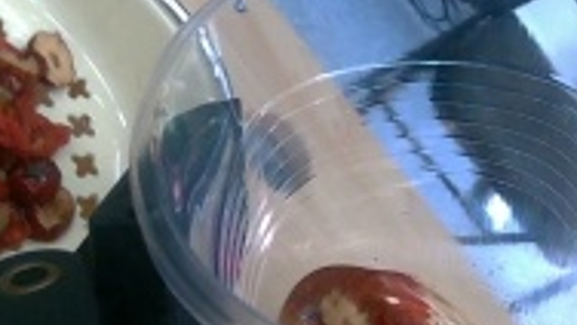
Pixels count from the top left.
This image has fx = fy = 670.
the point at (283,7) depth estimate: 11.3 cm.
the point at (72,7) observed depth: 18.1 cm.
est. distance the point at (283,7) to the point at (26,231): 8.0 cm.
